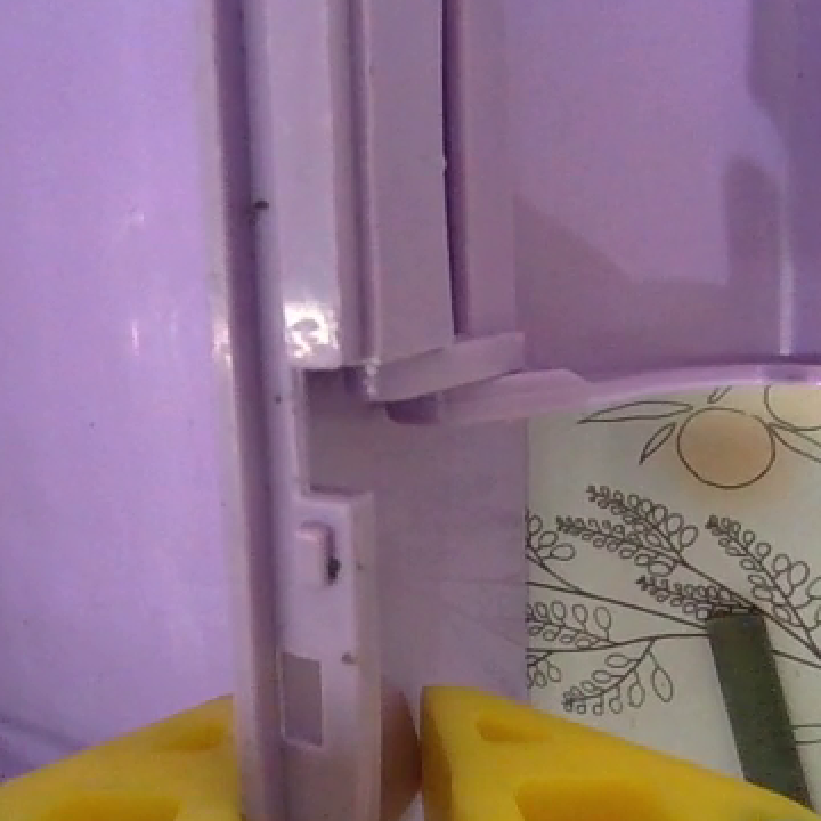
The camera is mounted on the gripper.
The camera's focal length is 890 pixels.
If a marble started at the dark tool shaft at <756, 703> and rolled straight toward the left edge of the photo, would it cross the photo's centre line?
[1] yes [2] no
[1]

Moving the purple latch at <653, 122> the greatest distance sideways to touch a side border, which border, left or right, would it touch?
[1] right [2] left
[2]

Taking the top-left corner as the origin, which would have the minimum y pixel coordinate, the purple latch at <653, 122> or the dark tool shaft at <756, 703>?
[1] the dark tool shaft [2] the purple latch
[2]

